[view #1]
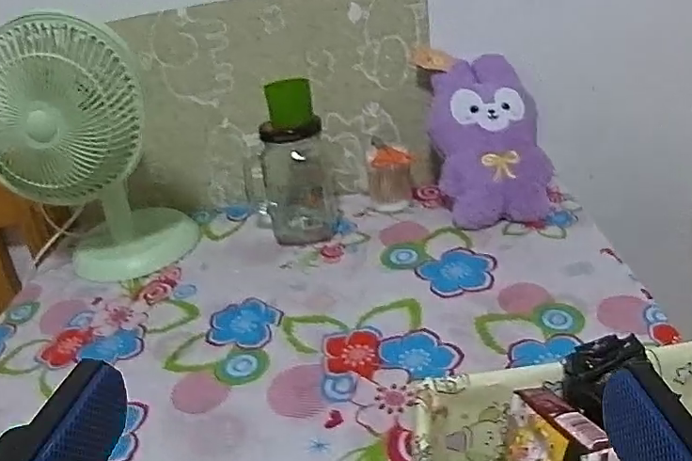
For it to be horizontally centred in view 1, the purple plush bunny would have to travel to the left.
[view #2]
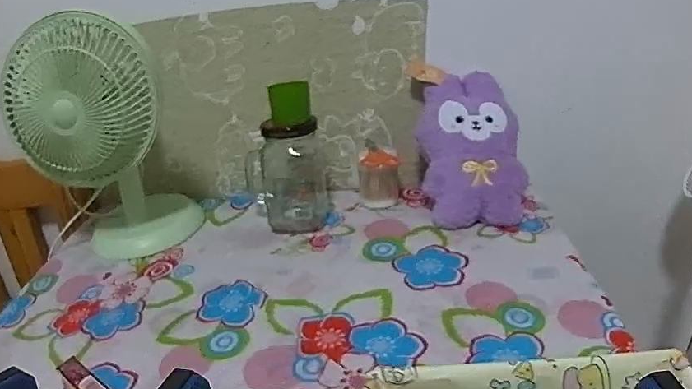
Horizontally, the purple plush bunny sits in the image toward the right.
